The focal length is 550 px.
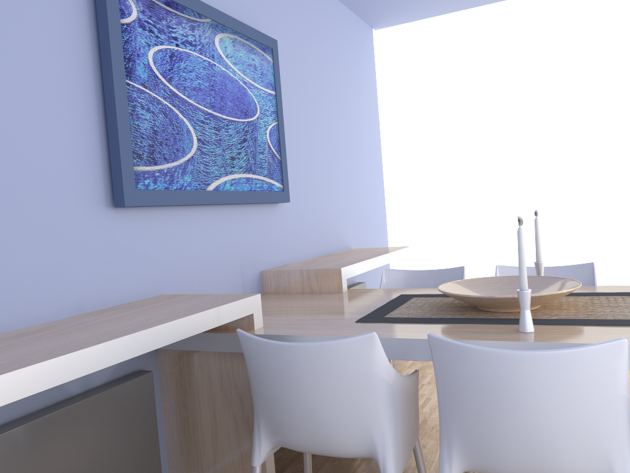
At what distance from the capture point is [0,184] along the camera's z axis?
1.60m

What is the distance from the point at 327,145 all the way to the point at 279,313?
5.92 ft

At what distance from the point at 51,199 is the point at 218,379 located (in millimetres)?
859

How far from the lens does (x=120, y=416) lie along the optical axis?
73.3 inches

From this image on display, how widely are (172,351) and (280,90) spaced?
1.59 m

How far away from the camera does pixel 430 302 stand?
2.21 m

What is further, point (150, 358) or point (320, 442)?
point (150, 358)

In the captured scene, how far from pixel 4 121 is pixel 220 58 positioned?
114 cm

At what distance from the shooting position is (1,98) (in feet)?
5.31

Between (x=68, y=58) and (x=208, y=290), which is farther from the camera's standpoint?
(x=208, y=290)

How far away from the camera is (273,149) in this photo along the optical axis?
2.94 meters

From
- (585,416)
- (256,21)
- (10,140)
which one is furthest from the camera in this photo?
(256,21)

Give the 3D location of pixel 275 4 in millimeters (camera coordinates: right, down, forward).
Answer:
(-232, -1357, 3188)

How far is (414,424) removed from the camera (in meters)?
1.68

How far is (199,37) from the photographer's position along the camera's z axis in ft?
7.85

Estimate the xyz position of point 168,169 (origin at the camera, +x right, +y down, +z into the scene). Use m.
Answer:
(-0.58, -0.26, 2.17)

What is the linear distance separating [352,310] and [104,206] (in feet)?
3.33

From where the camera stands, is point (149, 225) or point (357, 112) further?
point (357, 112)

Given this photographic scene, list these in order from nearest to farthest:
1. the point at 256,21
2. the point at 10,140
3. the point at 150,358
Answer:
the point at 10,140 → the point at 150,358 → the point at 256,21

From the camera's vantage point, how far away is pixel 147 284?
2123mm

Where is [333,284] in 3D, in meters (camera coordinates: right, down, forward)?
(0.09, 0.24, 2.71)

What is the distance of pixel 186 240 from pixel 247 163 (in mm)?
554

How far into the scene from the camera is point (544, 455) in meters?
1.27
